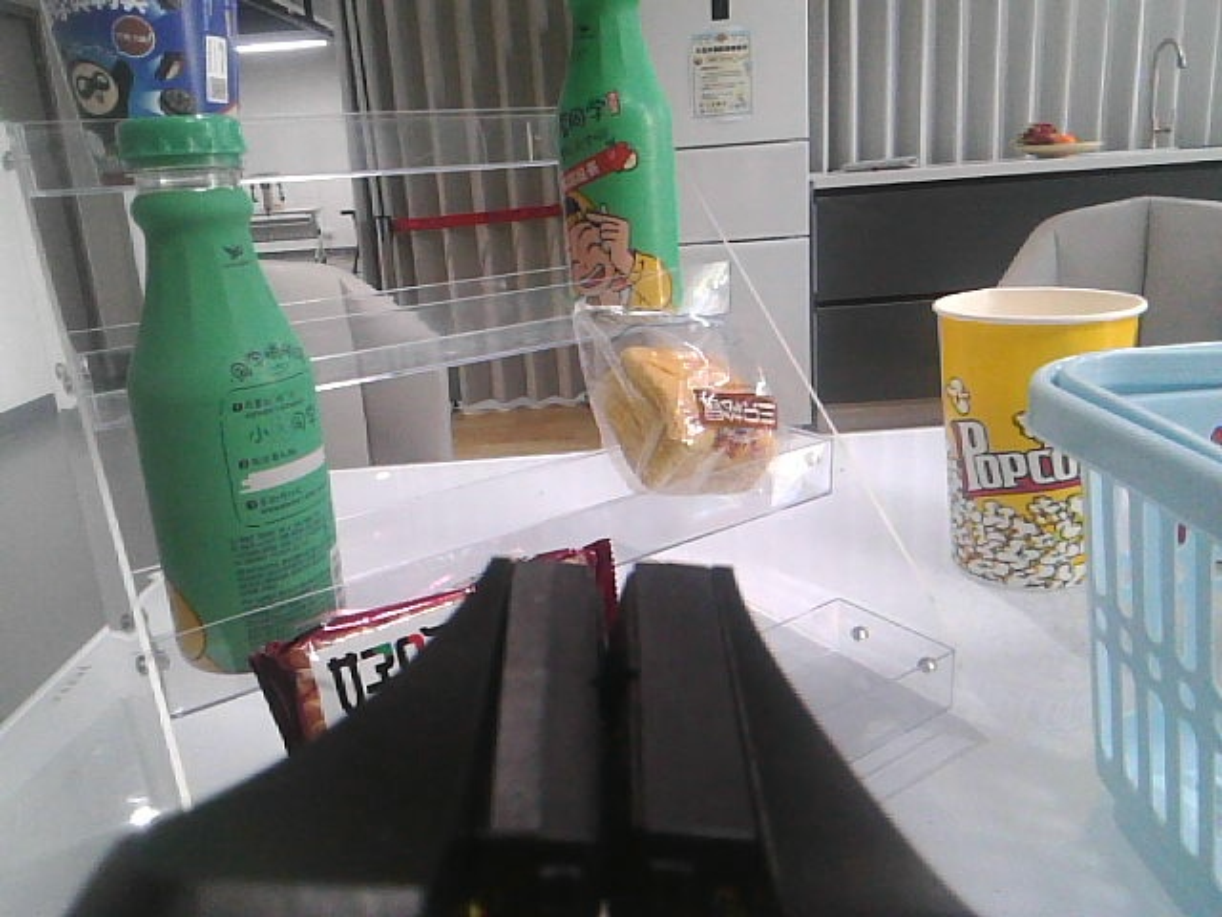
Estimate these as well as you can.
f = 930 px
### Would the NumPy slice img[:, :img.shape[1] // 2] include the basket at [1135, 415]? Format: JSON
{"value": "no"}

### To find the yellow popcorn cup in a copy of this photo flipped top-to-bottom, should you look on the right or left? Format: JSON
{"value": "right"}

